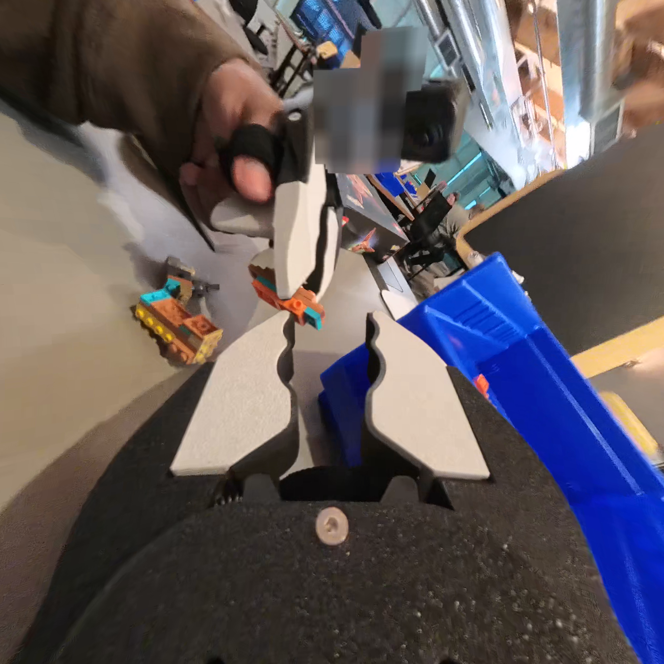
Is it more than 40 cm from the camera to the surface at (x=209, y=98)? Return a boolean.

false

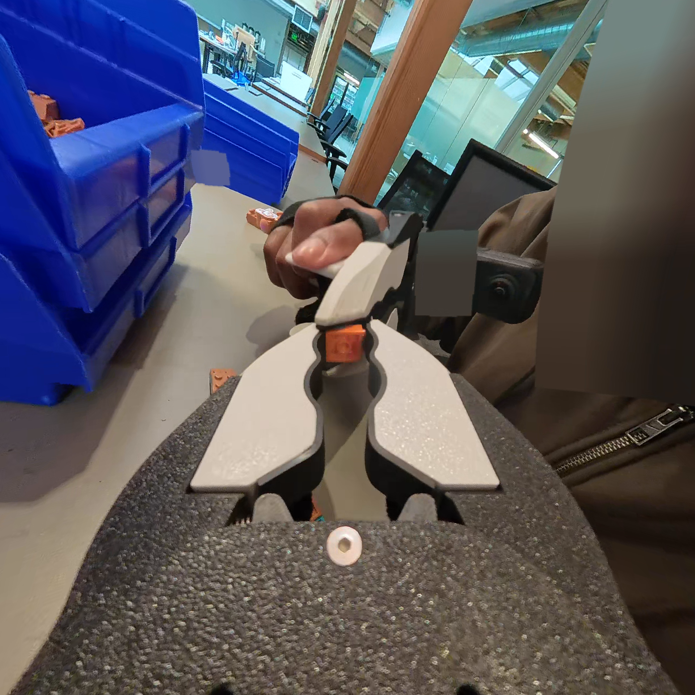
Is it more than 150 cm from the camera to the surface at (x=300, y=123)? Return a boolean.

true

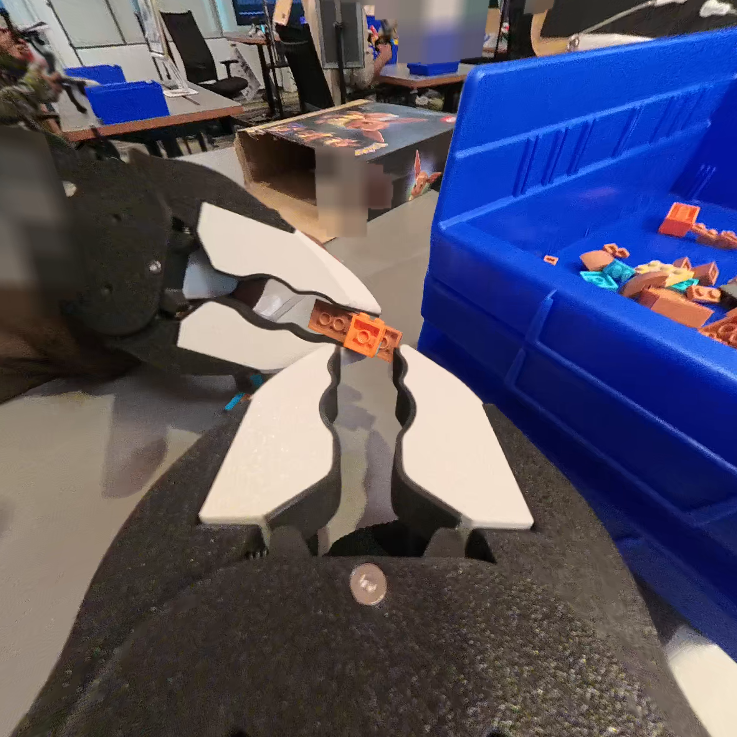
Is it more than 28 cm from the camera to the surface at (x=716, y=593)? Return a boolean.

false

